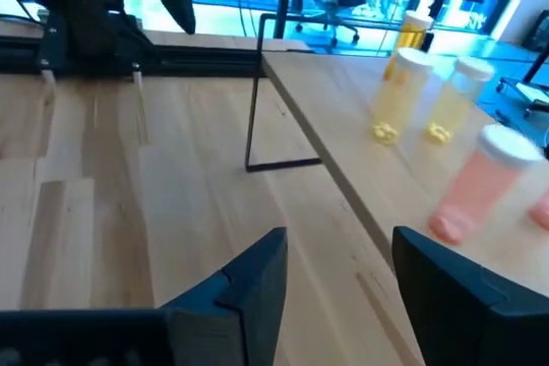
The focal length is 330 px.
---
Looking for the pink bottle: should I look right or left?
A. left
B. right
B
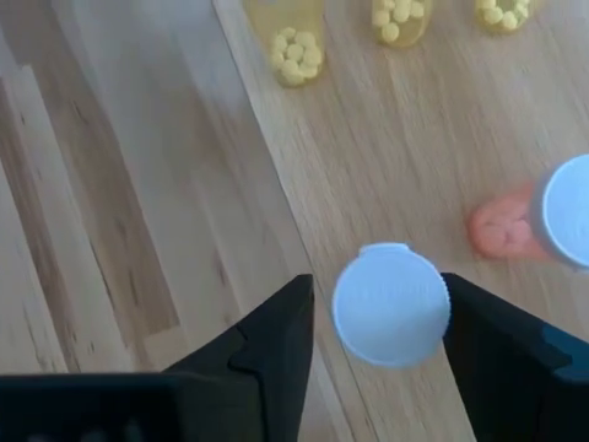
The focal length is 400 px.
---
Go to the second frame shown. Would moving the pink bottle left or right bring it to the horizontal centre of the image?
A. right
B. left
B
